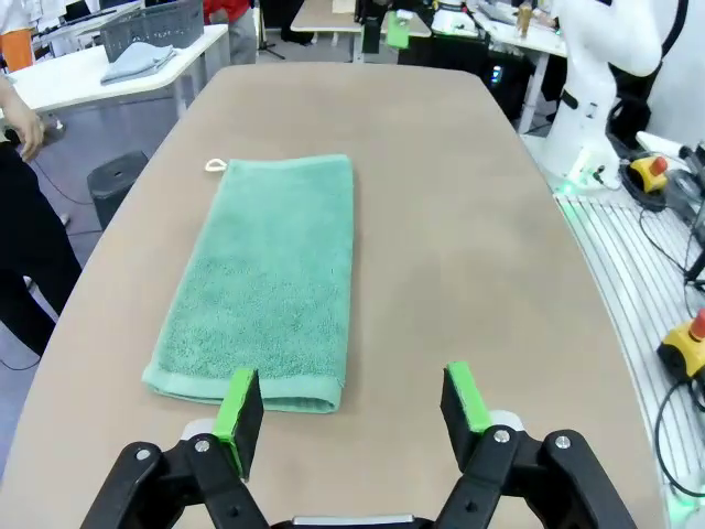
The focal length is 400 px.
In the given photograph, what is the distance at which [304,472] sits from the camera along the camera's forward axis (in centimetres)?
27.2

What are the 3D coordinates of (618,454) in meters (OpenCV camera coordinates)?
(0.236, 0.161, 0.270)

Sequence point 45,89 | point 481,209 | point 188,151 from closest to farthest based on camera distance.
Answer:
point 481,209 → point 188,151 → point 45,89

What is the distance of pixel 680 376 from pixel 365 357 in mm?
511

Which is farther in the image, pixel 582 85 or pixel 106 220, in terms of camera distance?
pixel 106 220

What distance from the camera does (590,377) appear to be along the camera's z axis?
32.5 centimetres

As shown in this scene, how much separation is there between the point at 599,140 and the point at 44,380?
100.8cm

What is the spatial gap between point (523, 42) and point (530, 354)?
1.678 metres

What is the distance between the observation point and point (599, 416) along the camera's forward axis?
0.298 m

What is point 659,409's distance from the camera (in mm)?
435

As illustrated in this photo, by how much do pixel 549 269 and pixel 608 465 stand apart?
0.228 metres

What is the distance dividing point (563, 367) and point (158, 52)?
43.87 inches

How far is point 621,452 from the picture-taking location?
0.892 ft

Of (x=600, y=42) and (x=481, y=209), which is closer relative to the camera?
(x=481, y=209)

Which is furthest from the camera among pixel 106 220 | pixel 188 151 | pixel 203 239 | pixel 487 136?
pixel 106 220

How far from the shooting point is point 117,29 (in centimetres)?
88.2

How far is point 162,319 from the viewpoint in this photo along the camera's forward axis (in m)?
0.359

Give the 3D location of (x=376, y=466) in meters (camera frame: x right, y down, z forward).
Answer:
(0.019, 0.147, 0.277)

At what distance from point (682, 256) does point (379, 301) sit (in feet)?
2.463

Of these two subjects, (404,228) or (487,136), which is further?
(487,136)

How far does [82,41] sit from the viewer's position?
2.325m

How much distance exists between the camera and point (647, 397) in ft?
1.478

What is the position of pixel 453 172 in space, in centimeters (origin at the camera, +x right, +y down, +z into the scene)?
(14.3, -13.9, 53.5)
